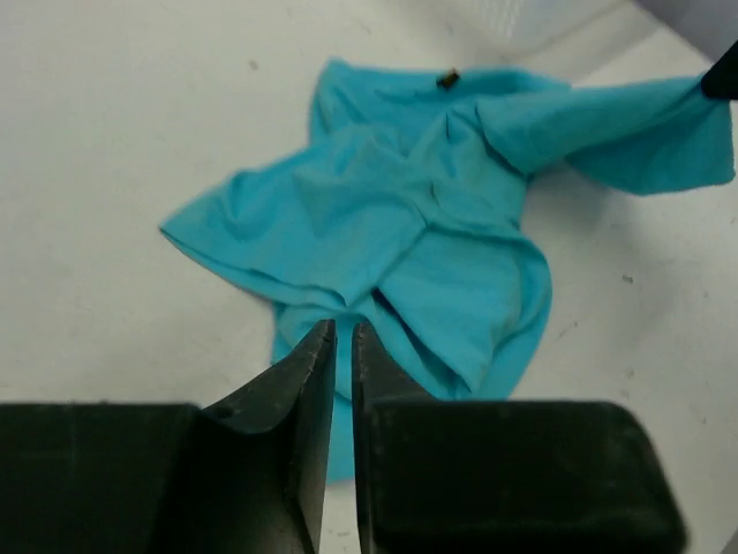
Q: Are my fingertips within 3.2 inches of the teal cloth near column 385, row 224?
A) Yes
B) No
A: B)
